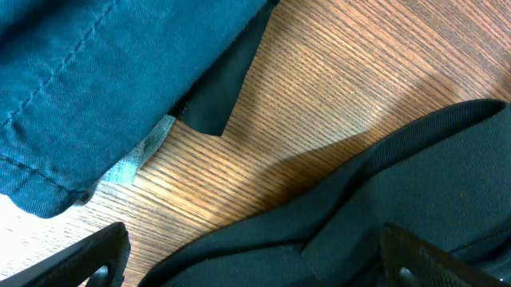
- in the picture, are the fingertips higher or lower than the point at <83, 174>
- lower
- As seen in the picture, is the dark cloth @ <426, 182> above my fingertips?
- yes
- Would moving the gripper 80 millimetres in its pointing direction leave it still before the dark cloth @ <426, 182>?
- no
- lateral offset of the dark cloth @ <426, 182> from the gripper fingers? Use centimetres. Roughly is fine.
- right by 9 centimetres
